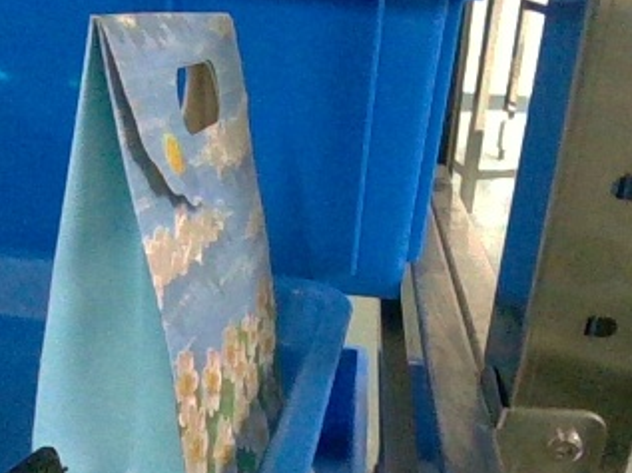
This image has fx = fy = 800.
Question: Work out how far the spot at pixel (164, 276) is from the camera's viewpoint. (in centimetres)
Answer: 21.4 cm

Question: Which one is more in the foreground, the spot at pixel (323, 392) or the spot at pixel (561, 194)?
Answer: the spot at pixel (561, 194)

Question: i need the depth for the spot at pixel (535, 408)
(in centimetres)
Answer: 28.1 cm

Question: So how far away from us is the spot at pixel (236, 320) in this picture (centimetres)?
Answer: 27.3 cm

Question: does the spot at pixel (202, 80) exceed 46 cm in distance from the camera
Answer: no

